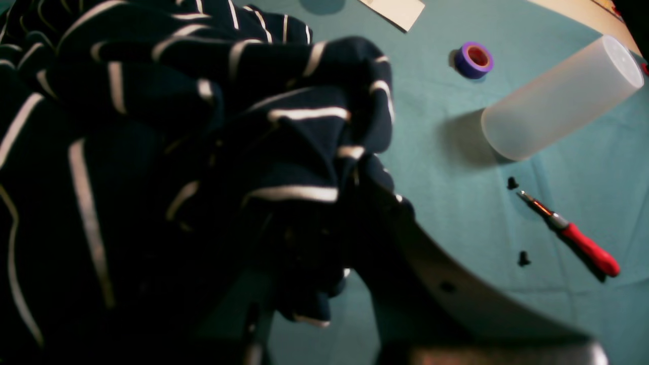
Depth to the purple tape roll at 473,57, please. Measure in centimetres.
Roughly 38.3cm.
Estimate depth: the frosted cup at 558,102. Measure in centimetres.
Roughly 27.7cm.
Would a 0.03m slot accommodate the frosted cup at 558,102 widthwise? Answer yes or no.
No.
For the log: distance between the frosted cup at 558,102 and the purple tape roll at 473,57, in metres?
Roughly 0.144m.
